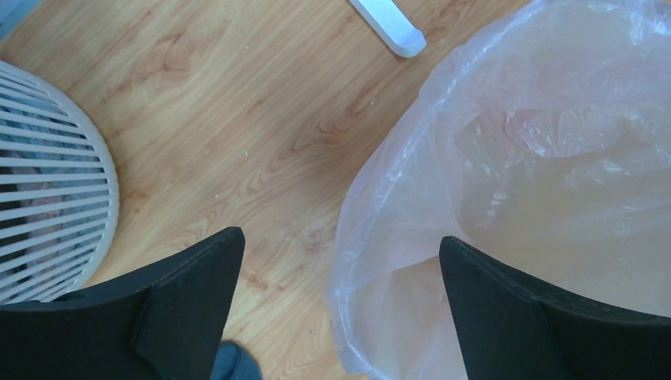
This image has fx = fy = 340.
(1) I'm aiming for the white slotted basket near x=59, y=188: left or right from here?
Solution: left
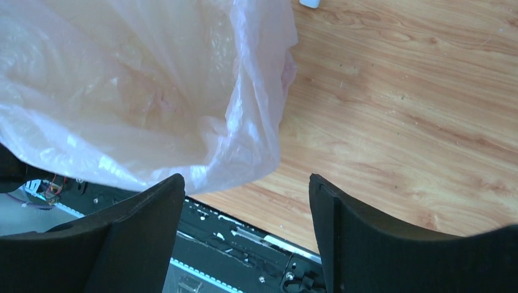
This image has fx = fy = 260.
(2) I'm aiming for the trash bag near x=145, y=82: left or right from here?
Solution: left
